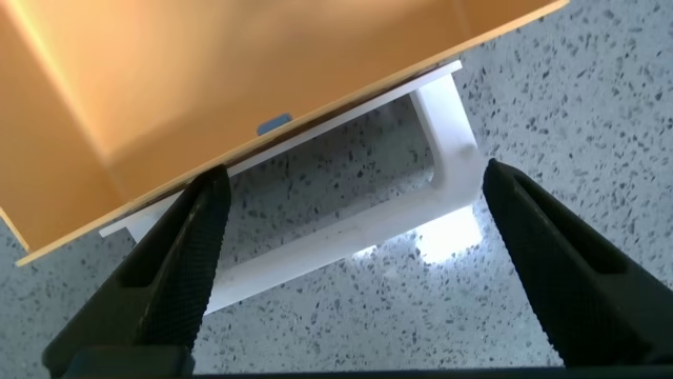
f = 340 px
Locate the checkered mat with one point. No checkered mat in view, so I can't say.
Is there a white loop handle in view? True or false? True
